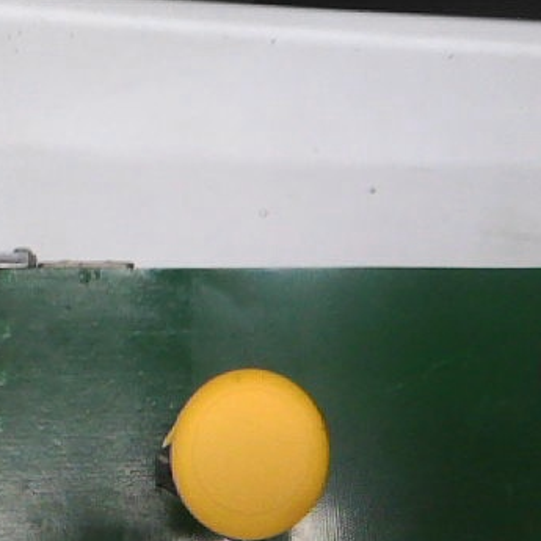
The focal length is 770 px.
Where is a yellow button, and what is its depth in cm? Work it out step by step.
Location: (251, 438)
Edges: (191, 513), (308, 396)
Apparent size = sqrt((308 - 191)^2 + (513 - 396)^2) = 165 px
Physical size ≈ 3.4 cm
Distance = focal length * physical size / apparent size = 770 * 3.4 / 165 = 15.9 cm
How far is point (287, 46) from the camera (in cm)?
39.1
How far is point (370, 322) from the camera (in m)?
0.269
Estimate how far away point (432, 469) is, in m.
0.252
